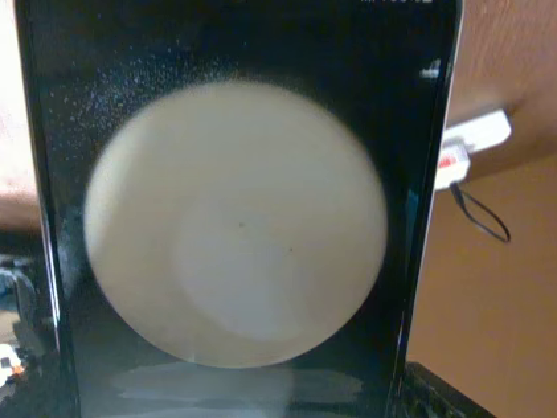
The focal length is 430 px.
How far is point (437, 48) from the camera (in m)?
0.070
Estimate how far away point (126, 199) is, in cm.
7.6
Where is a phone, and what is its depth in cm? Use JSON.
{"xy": [355, 49], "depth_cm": 7.0}
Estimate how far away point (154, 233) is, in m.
0.078
